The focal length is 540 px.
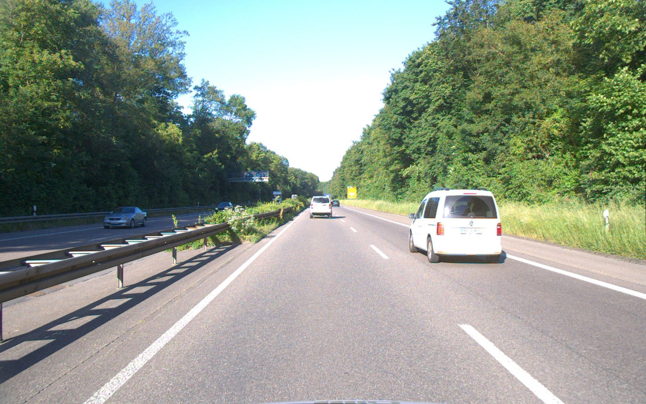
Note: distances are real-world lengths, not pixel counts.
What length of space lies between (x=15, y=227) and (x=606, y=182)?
29.7 metres

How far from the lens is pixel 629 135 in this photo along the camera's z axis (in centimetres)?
2135

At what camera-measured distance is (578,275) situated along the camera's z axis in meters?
11.4

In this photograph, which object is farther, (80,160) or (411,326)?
(80,160)

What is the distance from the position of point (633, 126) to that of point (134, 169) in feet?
172

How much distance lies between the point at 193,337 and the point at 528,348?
3.61 metres

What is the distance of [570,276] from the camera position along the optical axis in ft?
36.6

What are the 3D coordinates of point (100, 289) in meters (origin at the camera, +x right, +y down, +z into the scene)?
(-4.46, 1.69, 10.63)

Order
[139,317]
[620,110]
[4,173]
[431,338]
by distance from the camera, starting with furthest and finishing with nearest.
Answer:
[4,173]
[620,110]
[139,317]
[431,338]

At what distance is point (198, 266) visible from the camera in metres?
12.9

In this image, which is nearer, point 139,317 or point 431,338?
point 431,338

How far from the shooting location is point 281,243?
1868 centimetres

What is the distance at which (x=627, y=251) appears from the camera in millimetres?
15104

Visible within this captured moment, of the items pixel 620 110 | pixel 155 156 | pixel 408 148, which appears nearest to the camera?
pixel 620 110

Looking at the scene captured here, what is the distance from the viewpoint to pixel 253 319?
6909mm

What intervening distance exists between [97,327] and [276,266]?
5.69 meters

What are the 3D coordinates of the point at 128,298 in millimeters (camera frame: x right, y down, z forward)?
(-3290, 1560, 8959)

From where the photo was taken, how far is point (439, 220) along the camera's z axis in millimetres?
13089

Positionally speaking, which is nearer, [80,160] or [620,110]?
[620,110]

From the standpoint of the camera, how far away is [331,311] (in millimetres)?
7440

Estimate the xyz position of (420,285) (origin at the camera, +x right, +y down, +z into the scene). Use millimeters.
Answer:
(1654, 1491, 9776)

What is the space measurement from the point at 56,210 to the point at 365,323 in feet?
119

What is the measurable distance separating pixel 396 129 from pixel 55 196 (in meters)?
40.4
